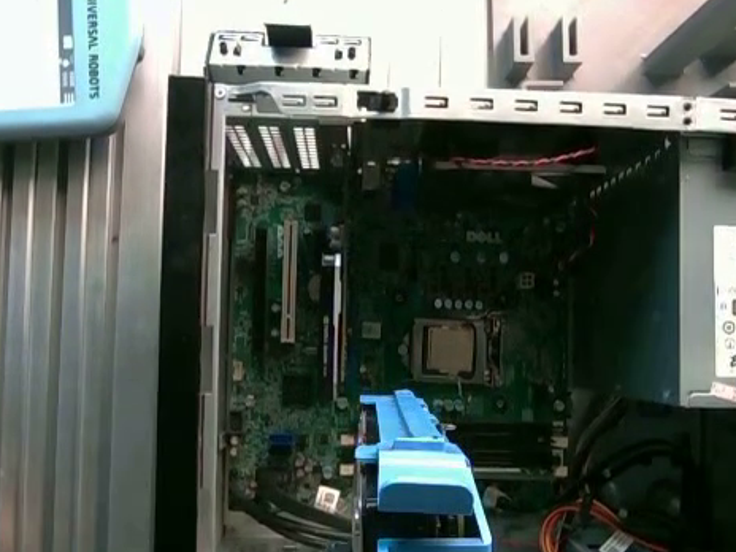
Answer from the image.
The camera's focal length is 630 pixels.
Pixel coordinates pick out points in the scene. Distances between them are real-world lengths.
- How far would I have to move to get from the spot at pixel (598,371) to the spot at pixel (180,364) in a straight line?
- Just about 27.5 cm.
- the spot at pixel (180,364) vs the spot at pixel (240,419), which is further away
- I'd go with the spot at pixel (240,419).
- How long would a straight line from the spot at pixel (594,75) to the spot at pixel (61,338) be?
- They're about 44.7 cm apart.
- Estimate depth: the spot at pixel (64,86).
- Roughly 44.3 cm.
